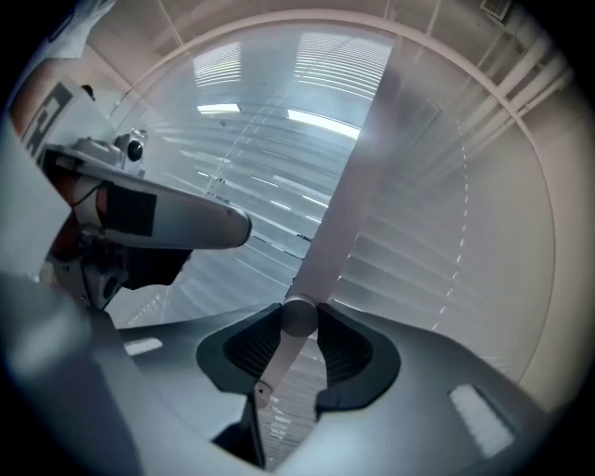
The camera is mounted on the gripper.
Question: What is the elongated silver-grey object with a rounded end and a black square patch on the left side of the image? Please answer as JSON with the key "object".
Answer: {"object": "part of a robotic device"}

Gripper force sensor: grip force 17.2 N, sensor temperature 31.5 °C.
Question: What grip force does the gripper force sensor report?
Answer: The gripper force sensor reports a grip force of 17.2 N.

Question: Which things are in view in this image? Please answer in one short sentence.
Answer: The image shows black gripper fingertips, a long diagonal grey bar, a large round pale surface with reflections, and mechanical equipment on the left.

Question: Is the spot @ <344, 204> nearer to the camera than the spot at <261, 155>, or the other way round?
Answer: It looks like the spot @ <344, 204> is nearer.

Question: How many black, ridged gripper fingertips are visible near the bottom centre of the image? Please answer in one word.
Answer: Two

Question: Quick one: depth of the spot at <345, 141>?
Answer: Approximately 166 millimetres.

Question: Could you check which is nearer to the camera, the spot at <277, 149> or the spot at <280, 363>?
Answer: Closer: the spot at <280, 363>

